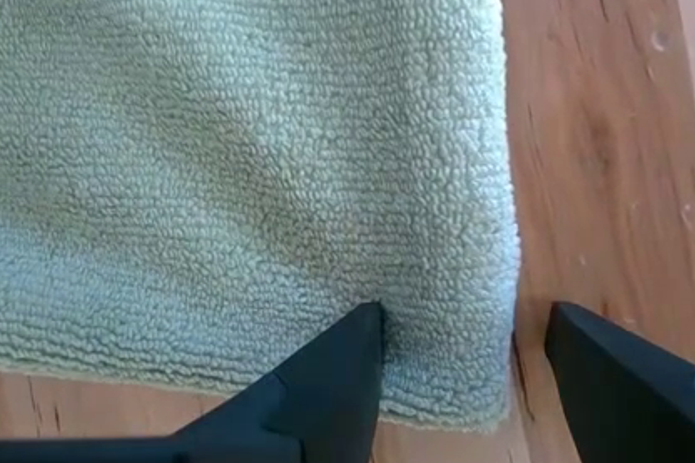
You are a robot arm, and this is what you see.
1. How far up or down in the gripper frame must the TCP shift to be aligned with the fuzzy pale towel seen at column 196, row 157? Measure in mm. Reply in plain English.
Shift 31 mm up.
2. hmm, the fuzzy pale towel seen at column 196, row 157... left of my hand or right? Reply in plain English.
Easy: left.
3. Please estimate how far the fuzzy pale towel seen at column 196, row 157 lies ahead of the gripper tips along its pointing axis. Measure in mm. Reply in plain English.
Close to 15 mm.
